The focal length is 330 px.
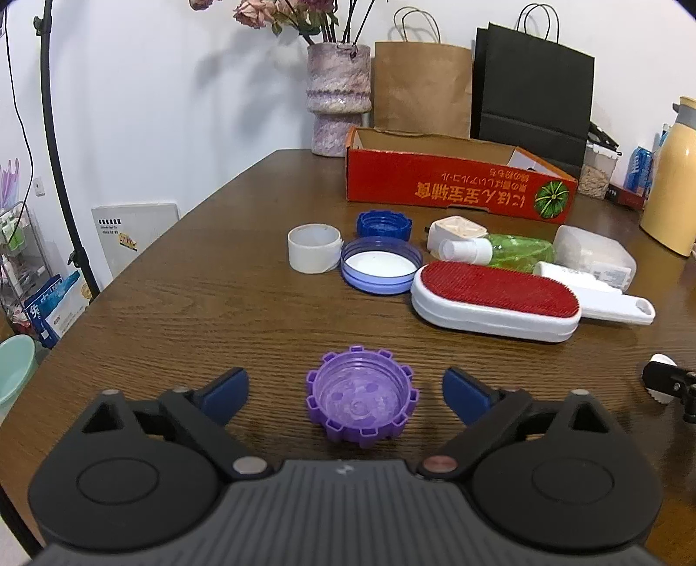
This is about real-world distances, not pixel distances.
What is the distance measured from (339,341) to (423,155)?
265 mm

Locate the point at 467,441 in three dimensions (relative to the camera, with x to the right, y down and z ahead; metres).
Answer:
(0.029, 0.036, 0.068)

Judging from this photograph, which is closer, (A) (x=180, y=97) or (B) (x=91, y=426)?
(B) (x=91, y=426)

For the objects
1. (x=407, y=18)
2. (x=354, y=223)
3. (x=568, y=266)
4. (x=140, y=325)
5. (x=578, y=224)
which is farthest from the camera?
(x=407, y=18)

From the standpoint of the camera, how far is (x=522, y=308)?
0.191 metres

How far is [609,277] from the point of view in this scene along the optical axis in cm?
24.3

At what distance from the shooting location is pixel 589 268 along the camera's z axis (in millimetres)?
246

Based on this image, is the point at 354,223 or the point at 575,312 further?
the point at 354,223

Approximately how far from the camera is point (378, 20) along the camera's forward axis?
521 mm

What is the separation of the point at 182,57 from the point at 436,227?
0.805 m

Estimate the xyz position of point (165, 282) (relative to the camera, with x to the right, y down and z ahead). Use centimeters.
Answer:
(-15.9, -0.7, 25.4)

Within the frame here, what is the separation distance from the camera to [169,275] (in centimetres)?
26.4

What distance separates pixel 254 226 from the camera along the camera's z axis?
1.130 ft

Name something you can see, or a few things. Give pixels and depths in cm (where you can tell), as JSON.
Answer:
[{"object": "blue cap", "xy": [384, 224], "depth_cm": 31.0}, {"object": "red-faced lint brush", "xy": [496, 301], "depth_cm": 19.5}, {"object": "green spray bottle", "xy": [513, 250], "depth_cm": 24.2}, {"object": "lilac lid", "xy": [381, 266], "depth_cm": 25.6}, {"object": "purple notched cap", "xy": [360, 401], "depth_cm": 14.8}, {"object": "white ring", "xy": [313, 248]}]

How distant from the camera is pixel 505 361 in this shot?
19.0cm

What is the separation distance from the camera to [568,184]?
0.356 meters

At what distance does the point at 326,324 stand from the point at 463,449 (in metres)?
0.158

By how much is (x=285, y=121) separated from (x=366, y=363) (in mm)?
701
